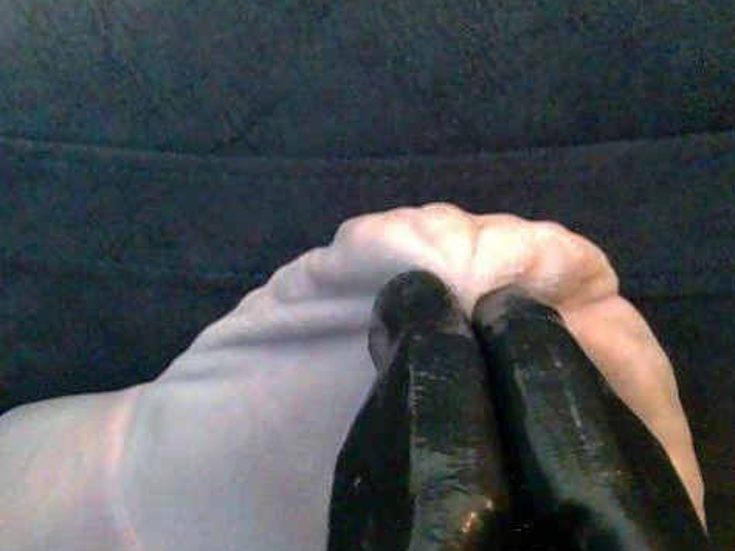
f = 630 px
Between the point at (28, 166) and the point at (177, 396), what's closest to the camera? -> point at (177, 396)
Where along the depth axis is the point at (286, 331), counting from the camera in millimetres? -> 135
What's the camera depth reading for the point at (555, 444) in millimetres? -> 59
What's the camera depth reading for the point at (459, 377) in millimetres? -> 66
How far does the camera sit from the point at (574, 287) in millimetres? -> 114
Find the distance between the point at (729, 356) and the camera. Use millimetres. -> 144
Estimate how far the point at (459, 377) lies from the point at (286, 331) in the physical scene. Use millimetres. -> 74
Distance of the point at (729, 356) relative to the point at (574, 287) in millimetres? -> 58
